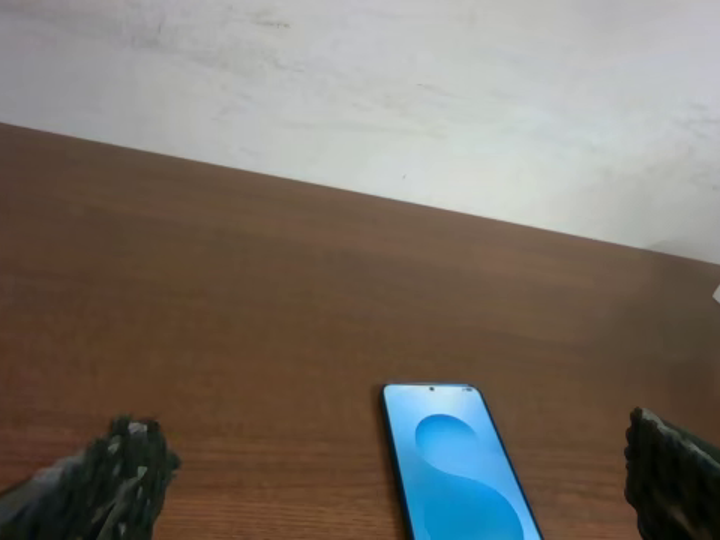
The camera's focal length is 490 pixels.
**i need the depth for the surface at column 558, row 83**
Roughly 559 mm.

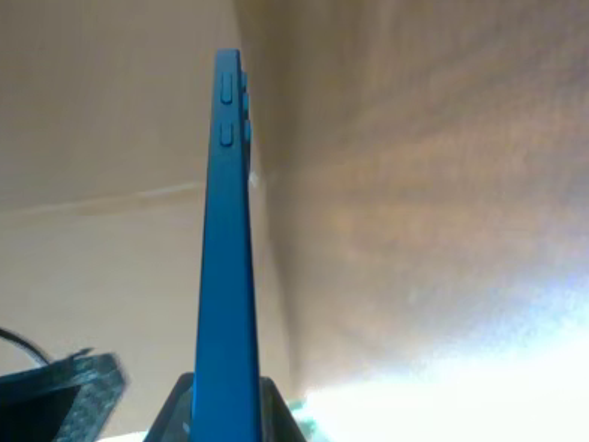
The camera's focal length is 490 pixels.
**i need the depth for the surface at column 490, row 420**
Roughly 328 mm.

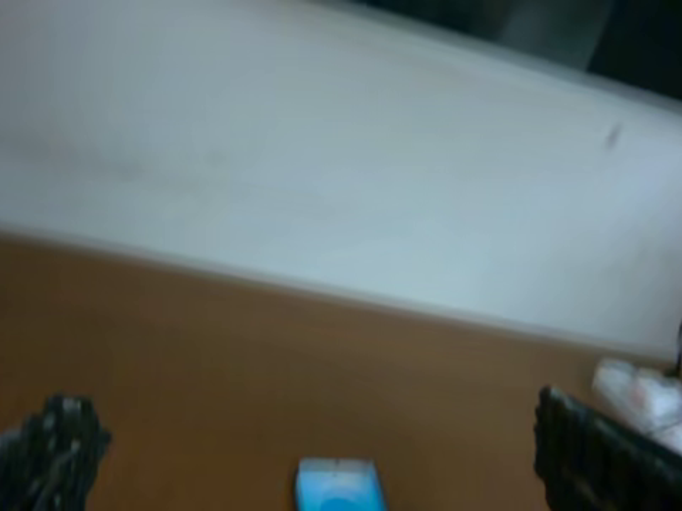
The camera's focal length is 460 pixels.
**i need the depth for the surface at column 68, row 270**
Roughly 581 mm.

